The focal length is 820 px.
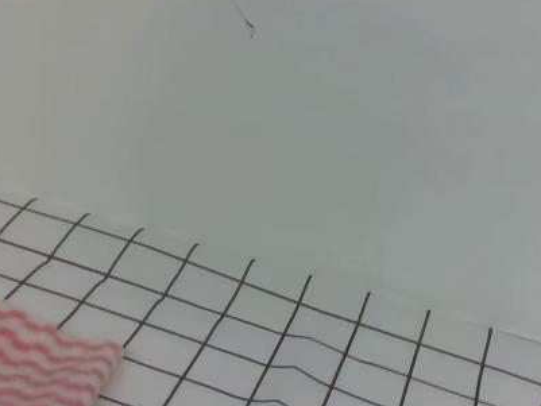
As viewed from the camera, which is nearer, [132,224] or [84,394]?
[84,394]

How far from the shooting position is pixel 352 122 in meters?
0.580

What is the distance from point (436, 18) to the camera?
20.97 inches

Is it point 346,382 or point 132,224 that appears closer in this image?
point 346,382

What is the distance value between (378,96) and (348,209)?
9.1 centimetres

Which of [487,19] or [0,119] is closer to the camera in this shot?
[487,19]

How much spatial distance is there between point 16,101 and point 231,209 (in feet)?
0.628

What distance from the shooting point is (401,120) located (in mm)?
568

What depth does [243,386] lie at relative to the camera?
0.537m

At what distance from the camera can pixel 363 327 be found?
0.595 meters

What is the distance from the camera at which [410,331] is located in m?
0.597

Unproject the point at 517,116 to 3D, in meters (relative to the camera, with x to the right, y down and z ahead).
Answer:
(0.160, -0.056, 0.542)

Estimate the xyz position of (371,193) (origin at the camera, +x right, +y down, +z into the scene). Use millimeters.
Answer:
(74, -7, 601)

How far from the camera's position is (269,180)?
0.621 meters

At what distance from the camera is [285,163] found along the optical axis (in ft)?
2.007

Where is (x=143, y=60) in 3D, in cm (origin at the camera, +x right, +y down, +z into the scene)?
(-9.3, -10.5, 60.9)

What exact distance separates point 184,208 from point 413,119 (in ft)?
0.647

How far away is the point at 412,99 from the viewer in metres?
0.559

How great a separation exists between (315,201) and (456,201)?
0.340 feet

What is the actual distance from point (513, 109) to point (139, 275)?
0.965 ft

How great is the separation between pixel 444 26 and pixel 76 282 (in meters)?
0.316
